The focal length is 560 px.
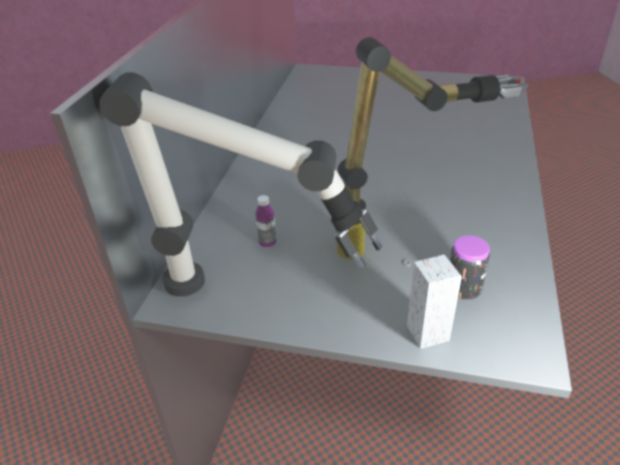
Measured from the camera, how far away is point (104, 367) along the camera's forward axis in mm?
2418

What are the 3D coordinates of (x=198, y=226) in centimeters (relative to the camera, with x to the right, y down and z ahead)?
(-32.9, -1.9, 164.7)

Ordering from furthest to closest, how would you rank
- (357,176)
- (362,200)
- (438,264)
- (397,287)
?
(362,200), (357,176), (397,287), (438,264)

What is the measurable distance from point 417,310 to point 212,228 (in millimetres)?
684

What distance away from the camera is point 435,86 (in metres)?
1.49

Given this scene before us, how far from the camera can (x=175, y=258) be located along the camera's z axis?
4.469ft

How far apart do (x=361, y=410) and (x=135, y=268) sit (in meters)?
1.23

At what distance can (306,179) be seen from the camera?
1.20m

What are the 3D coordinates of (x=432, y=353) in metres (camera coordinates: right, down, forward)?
(0.274, 0.270, 1.252)

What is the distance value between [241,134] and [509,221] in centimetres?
86.5

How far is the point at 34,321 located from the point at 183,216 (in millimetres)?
1702

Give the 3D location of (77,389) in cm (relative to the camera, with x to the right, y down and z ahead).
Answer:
(-97.1, 65.6, 233.2)

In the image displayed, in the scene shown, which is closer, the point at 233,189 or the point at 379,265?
the point at 379,265

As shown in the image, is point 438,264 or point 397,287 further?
point 397,287

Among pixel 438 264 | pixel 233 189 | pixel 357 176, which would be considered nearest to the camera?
pixel 438 264

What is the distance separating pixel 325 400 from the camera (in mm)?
2251

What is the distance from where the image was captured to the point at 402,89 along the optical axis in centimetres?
233.1

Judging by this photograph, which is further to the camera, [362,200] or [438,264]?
[362,200]

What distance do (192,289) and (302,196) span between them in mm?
506

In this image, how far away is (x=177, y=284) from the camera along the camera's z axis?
4.607 feet

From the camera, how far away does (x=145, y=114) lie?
1126 millimetres

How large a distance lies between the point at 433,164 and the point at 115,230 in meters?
1.07

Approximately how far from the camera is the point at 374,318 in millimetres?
1340
